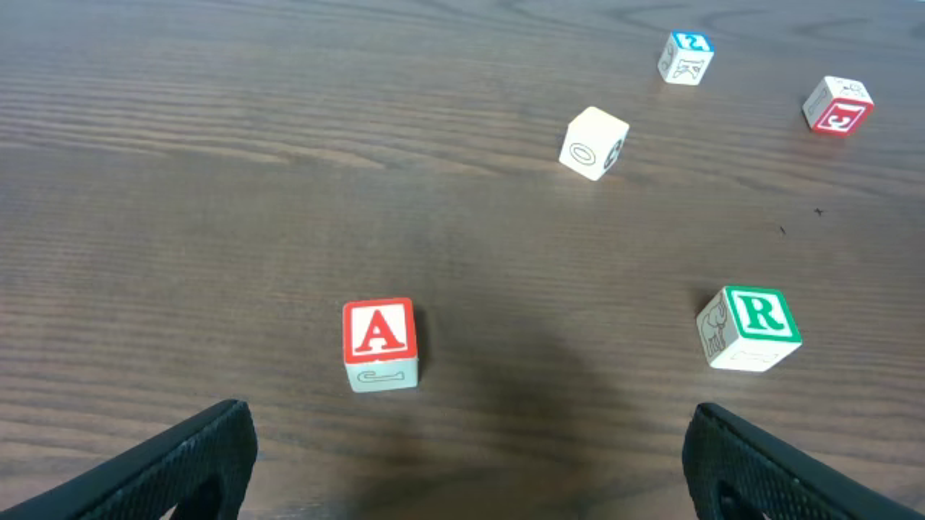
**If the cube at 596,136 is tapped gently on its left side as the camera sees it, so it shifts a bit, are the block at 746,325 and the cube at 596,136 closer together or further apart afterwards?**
closer together

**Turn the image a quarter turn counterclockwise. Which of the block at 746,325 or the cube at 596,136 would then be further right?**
the block

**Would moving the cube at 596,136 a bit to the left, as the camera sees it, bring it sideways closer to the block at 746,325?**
no

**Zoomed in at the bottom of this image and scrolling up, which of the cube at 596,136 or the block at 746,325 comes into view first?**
the block

